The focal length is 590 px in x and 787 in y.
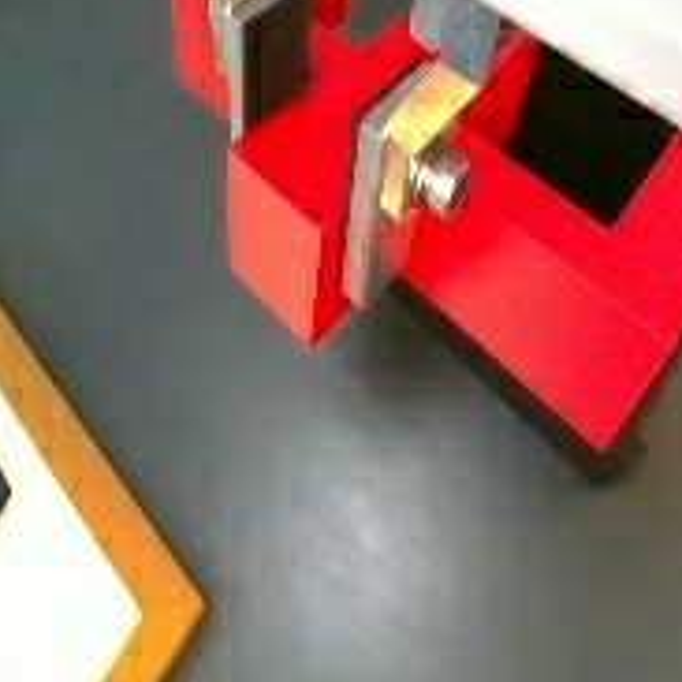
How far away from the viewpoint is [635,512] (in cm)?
20.7

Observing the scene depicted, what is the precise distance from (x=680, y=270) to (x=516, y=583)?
0.334ft

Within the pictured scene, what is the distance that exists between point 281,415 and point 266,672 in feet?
0.243

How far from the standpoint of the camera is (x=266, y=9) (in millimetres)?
136

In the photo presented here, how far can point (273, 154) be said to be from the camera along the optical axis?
146mm

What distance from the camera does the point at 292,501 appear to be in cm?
23.1

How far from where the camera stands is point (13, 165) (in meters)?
0.297

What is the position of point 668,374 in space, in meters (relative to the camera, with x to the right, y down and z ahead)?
(0.113, 0.009, 0.214)

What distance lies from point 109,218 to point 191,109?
0.057 meters

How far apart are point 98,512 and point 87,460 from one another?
0.033 meters

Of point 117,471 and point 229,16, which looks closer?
point 229,16

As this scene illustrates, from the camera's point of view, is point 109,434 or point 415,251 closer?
point 415,251

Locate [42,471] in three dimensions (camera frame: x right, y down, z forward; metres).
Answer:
(-0.105, 0.035, 0.195)

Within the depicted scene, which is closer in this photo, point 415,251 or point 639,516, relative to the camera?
point 415,251

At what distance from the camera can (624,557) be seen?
0.205 m

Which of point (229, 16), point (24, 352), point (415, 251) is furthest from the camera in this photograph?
point (24, 352)

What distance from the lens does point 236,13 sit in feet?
0.440

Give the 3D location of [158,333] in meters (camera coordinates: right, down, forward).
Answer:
(-0.083, -0.003, 0.258)

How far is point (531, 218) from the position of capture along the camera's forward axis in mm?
147

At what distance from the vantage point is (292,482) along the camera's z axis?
23.2 centimetres

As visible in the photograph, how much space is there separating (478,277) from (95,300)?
0.192 m

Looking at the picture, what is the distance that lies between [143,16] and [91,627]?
0.233 meters

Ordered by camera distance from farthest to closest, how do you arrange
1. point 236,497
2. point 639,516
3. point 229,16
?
point 236,497
point 639,516
point 229,16
